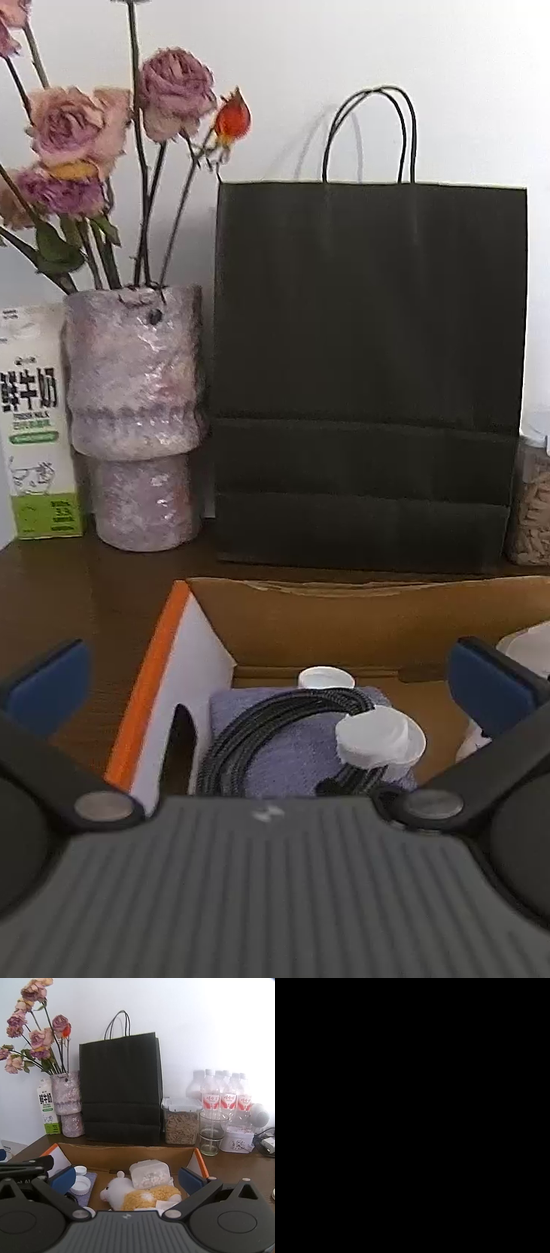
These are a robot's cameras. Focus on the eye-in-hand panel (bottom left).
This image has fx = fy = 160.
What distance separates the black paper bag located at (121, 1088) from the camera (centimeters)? About 45.6 centimeters
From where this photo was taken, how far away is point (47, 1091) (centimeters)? About 54.0 centimeters
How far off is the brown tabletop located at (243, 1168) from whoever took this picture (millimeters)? About 322 millimeters
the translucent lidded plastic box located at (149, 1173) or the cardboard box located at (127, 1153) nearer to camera The translucent lidded plastic box
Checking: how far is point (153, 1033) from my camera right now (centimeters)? About 37.2 centimeters
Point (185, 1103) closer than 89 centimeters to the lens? Yes
